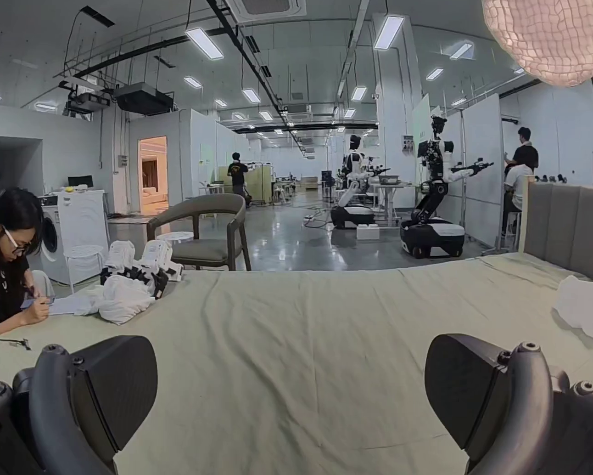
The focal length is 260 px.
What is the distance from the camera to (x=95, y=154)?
18.684ft

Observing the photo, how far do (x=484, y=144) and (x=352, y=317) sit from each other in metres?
2.973

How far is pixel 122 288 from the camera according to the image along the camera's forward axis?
0.676m

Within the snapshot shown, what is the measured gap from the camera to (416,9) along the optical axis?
3.962 m

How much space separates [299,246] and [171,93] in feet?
20.515

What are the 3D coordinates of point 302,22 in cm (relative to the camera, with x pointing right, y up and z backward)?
(18.3, 520.2, -486.6)

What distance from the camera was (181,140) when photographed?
6383mm

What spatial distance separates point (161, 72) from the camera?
5547 mm

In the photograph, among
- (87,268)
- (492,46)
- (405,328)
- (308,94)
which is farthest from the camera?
(308,94)

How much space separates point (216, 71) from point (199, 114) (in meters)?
1.348

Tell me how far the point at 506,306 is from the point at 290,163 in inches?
295.04

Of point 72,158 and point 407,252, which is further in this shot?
point 72,158

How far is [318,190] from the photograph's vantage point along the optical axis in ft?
24.784

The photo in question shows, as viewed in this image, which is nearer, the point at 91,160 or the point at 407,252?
the point at 407,252

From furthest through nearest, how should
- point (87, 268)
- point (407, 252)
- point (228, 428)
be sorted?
point (407, 252), point (87, 268), point (228, 428)

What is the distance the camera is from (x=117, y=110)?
18.594 feet

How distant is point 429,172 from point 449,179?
0.959 ft

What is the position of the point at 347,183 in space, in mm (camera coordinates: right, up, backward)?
(883, 924, -4337)

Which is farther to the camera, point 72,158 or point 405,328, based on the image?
point 72,158

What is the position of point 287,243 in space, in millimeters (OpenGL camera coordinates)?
(-123, -87, -3601)

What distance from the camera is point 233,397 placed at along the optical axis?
0.403 meters

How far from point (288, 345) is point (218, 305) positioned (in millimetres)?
295

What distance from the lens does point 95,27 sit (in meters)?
3.497
